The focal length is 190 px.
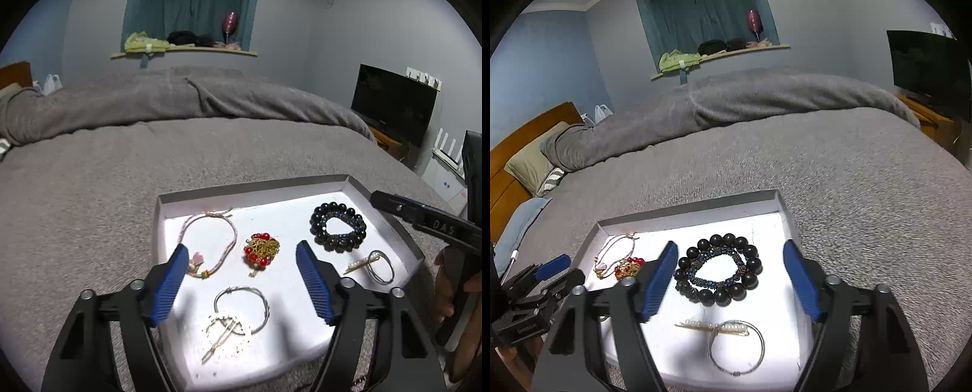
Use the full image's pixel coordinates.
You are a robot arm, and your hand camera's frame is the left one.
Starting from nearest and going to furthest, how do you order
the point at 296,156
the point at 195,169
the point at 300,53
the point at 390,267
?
the point at 390,267 < the point at 195,169 < the point at 296,156 < the point at 300,53

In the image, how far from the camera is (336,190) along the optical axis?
11.38 inches

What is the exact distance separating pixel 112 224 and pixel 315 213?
26.1 cm

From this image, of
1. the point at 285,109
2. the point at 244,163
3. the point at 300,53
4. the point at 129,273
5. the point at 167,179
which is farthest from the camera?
the point at 300,53

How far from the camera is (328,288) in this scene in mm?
69

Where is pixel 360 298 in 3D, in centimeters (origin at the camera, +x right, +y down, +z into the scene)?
(4.9, 4.2, 5.9)

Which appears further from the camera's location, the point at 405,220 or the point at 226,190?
the point at 226,190

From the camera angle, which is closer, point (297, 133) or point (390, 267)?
point (390, 267)

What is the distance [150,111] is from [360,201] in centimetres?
57.8

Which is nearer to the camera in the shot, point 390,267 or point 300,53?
point 390,267

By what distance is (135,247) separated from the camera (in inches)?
7.11

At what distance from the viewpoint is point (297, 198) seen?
0.267 m

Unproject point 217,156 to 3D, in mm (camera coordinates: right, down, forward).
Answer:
(-44, -73, 349)

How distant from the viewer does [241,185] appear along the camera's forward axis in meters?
0.226

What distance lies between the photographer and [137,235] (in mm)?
194

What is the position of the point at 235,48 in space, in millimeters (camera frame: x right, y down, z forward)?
(-73, -1712, 1706)

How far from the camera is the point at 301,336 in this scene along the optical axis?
12.3cm

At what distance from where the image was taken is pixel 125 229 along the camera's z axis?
19.7 cm

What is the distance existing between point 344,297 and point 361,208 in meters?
0.247

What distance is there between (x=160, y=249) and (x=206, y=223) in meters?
0.068

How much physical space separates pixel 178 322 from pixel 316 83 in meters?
2.448

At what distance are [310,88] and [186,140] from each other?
7.278 ft

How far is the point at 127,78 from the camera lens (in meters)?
0.720
